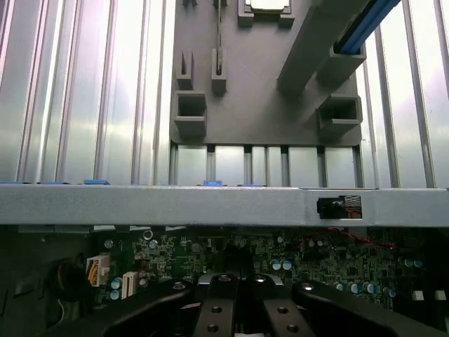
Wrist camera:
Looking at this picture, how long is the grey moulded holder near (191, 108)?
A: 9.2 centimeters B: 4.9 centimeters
B: 4.9 centimeters

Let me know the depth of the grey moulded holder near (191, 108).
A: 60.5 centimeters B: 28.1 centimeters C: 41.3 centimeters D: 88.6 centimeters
B: 28.1 centimeters

